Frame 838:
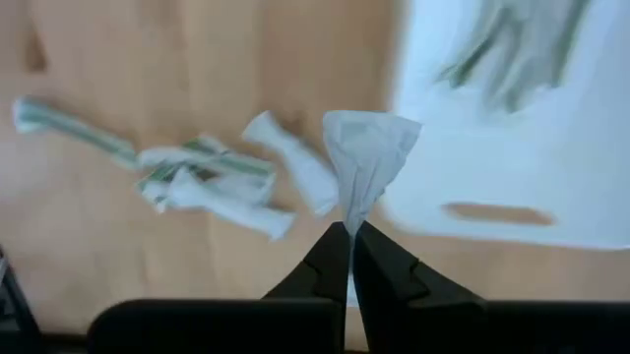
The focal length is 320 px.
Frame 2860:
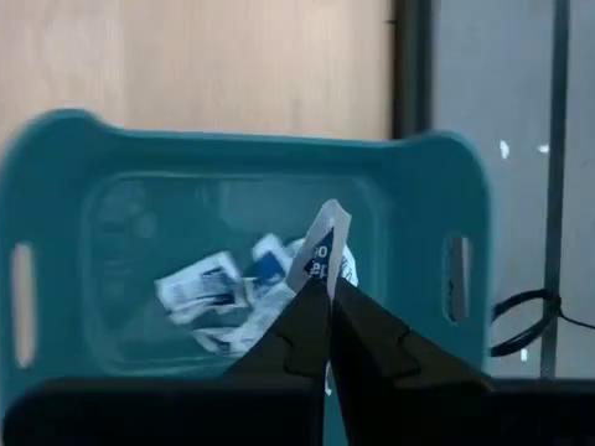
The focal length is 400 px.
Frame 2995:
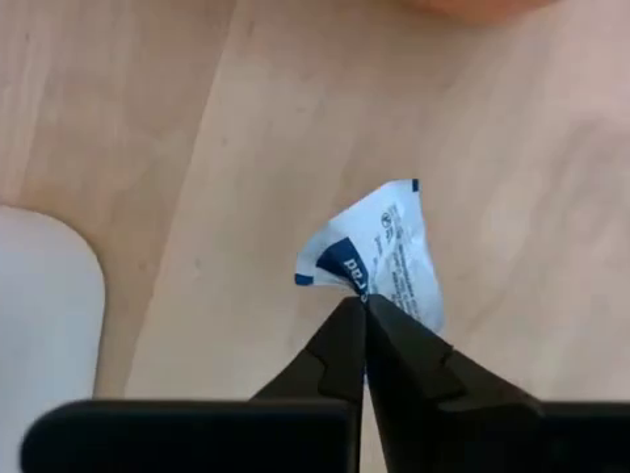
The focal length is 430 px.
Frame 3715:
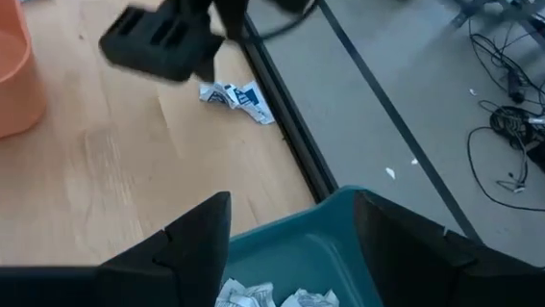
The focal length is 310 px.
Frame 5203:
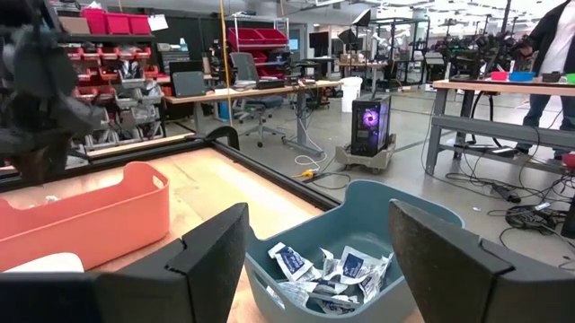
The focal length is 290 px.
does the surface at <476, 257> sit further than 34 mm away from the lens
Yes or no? yes
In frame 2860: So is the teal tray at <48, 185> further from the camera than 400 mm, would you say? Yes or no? no
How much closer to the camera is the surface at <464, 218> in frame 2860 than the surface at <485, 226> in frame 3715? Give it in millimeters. 1265 mm
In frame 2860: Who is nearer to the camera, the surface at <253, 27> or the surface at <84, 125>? the surface at <84, 125>
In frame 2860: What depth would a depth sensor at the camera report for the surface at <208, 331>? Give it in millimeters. 210 mm
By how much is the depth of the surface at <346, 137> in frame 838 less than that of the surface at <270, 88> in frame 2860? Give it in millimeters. 113 mm
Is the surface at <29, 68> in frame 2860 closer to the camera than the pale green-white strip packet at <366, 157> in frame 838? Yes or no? no
